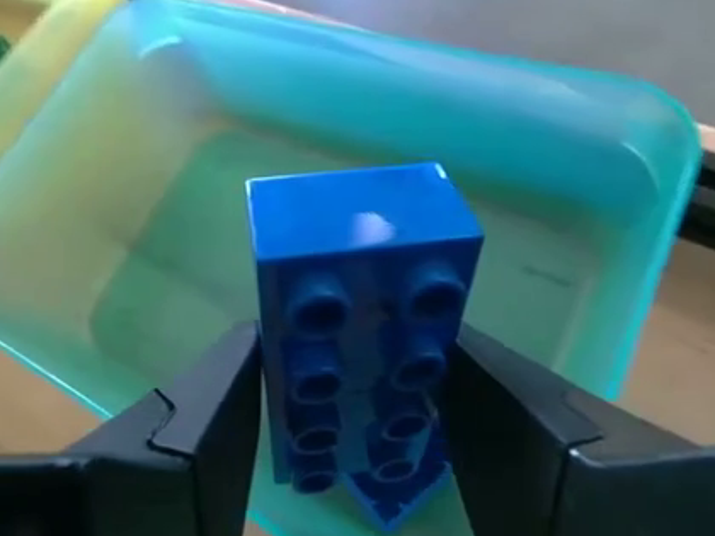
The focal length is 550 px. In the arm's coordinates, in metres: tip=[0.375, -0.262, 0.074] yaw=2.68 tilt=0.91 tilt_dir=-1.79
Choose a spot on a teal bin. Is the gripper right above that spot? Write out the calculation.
Teal bin: pixel (167, 245)
Spot straight below the gripper: (350, 340)
Offset right in the image ≈ -0.092 m
Offset up in the image ≈ 0.077 m
Image right, in the arm's axes = (cos(yaw), sin(yaw)) = (cos(2.68), sin(2.68)) = (-0.895, 0.445)
Image up, in the arm's axes = (-sin(yaw), cos(yaw)) = (-0.445, -0.895)
Move = offset right * image right + offset up * image up = -0.092 * (-0.895, 0.445) + 0.077 * (-0.445, -0.895) = (0.048, -0.110) m
Goal = tip + move = (0.375, -0.262) + (0.048, -0.110) = (0.423, -0.372) m
Length of the move = sqrt(0.048^2 + (-0.110)^2) = 0.120 m
Lined up (within 0.02 m)? 0.120 >= 0.02, so no
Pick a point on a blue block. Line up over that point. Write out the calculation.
Blue block: pixel (363, 330)
Spot straight below the gripper: (350, 340)
Offset right in the image ≈ 0.007 m
Offset up in the image ≈ -0.008 m
Image right, in the arm's axes = (cos(yaw), sin(yaw)) = (cos(2.68), sin(2.68)) = (-0.895, 0.445)
Image up, in the arm's axes = (-sin(yaw), cos(yaw)) = (-0.445, -0.895)
Move = offset right * image right + offset up * image up = 0.007 * (-0.895, 0.445) + (-0.008) * (-0.445, -0.895) = (-0.003, 0.010) m
Goal = tip + move = (0.375, -0.262) + (-0.003, 0.010) = (0.372, -0.252) m
Length of the move = sqrt((-0.003)^2 + 0.010^2) = 0.010 m
Lined up before the move (within 0.02 m)? 0.010 < 0.02, so yes
